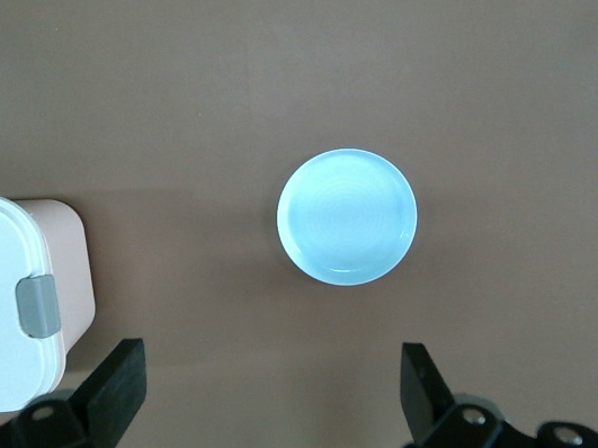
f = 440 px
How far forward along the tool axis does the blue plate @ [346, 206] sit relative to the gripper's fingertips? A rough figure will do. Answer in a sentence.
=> Along the tool axis, the blue plate @ [346, 206] sits beyond the tool tip by 42cm.
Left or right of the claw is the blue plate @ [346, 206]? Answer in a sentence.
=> From the hand's current position, the blue plate @ [346, 206] is to the right.
